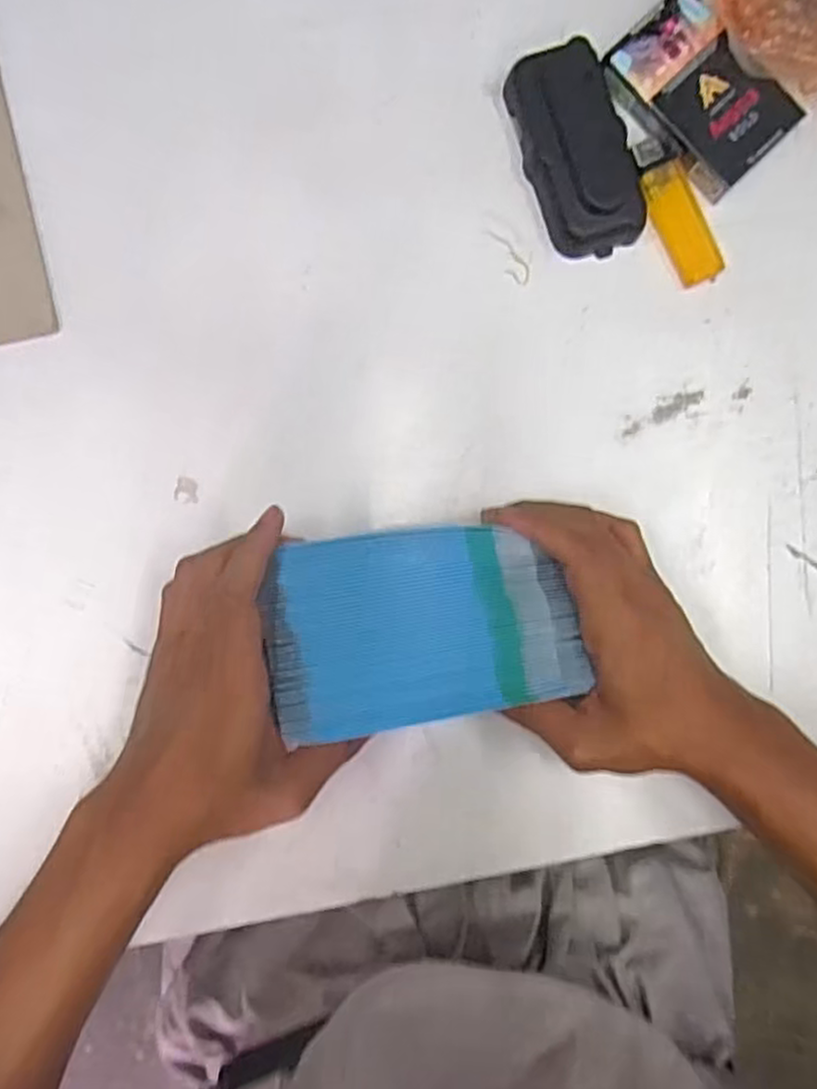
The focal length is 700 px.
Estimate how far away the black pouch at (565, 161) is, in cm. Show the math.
Edges: (533, 52), (612, 253)
Real span: about 11.5 cm
Span in pixels = sqrt((612 - 533)^2 + (253 - 52)^2) = 216 px
Distance = focal length * real span / span in pixels = 700 * 11.5 / 216 = 37.3 cm
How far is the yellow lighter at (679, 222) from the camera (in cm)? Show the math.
Edges: (643, 141), (706, 283)
Real span: about 8.4 cm
Span in pixels = sqrt((706 - 643)^2 + (283 - 141)^2) = 155 px
Distance = focal length * real span / span in pixels = 700 * 8.4 / 155 = 37.9 cm
